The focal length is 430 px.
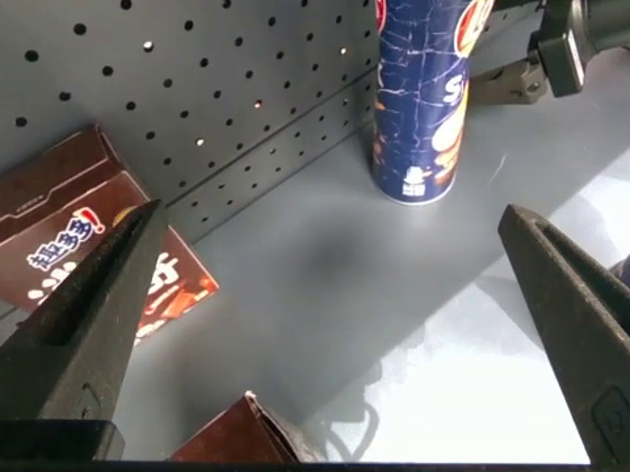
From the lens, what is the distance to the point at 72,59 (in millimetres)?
209

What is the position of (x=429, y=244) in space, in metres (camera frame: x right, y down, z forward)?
(0.088, 0.006, 0.339)

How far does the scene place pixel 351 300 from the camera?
1.061ft

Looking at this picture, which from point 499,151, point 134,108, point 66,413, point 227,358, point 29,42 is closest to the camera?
point 66,413

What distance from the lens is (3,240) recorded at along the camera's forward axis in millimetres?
196

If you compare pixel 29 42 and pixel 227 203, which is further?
pixel 227 203

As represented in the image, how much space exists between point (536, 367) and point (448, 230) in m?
0.11

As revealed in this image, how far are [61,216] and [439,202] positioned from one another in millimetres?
270

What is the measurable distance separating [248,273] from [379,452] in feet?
0.52

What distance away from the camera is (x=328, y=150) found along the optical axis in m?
0.39

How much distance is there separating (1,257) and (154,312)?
0.391 feet

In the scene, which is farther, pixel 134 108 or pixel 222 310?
pixel 222 310

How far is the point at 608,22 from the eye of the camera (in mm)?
283

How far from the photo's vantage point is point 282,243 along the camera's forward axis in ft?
1.16

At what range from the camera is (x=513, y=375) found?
28.9 centimetres

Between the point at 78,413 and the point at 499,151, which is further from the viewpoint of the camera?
the point at 499,151

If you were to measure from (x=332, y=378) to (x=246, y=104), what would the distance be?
19.7cm

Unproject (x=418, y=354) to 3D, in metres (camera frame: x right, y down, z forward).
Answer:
(0.070, 0.081, 0.300)

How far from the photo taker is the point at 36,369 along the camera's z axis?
69 millimetres

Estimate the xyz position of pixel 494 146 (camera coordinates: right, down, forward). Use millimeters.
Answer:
(153, -77, 379)

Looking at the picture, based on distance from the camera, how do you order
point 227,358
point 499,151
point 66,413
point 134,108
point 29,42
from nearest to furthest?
point 66,413 → point 29,42 → point 134,108 → point 227,358 → point 499,151

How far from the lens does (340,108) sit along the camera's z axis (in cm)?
36.0

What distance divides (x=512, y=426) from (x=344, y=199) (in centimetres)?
20.2
